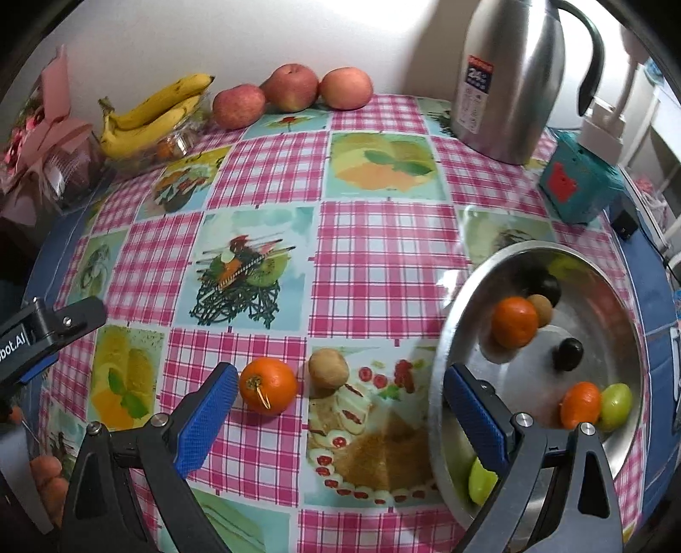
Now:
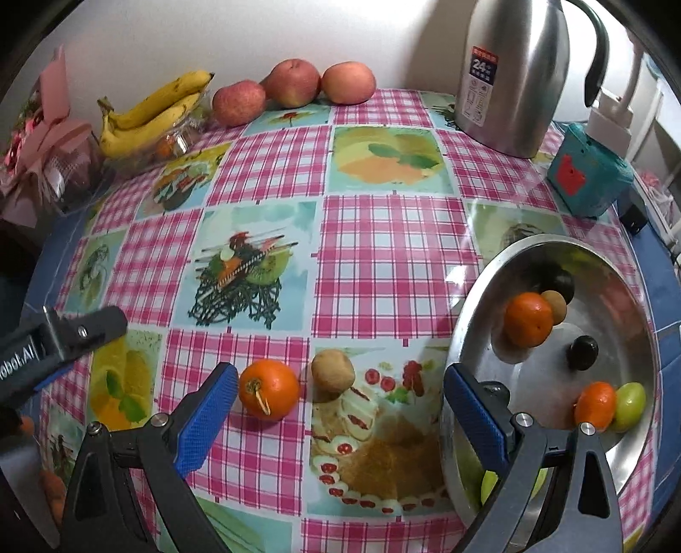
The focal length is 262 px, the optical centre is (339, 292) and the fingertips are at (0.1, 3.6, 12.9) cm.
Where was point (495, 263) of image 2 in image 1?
[483, 268]
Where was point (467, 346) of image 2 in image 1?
[455, 346]
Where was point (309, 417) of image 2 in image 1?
[306, 412]
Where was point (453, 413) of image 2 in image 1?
[443, 411]
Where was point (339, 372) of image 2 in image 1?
[335, 370]
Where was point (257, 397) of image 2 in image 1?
[258, 392]
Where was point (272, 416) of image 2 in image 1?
[272, 410]
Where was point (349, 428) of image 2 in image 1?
[343, 422]
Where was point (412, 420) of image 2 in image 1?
[403, 416]
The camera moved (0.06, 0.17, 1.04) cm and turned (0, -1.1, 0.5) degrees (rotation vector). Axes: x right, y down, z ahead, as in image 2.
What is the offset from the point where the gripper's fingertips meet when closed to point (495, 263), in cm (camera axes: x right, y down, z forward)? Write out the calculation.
Same point in image 1: (483, 268)
Lens distortion: too large to triangulate
Estimated depth ≈ 14.2 cm
Right of the camera ≈ 9.8 cm
Down from the camera ≈ -1.8 cm
Offset = (right, down, depth) - fingertips = (9.8, -1.8, 14.2) - (0.1, 3.6, 12.9) = (9.7, -5.4, 1.3) cm
If I closed now, would that point be between the fingertips? no
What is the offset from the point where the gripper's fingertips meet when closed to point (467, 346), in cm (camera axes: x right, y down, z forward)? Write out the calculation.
Same point in image 1: (455, 346)
Lens distortion: too large to triangulate
Estimated depth ≈ 13.2 cm
Right of the camera ≈ 7.2 cm
Down from the camera ≈ 3.0 cm
Offset = (right, down, depth) - fingertips = (7.2, 3.0, 13.2) - (0.1, 3.6, 12.9) = (7.1, -0.6, 0.3) cm
If I closed now, would that point be between the fingertips? no
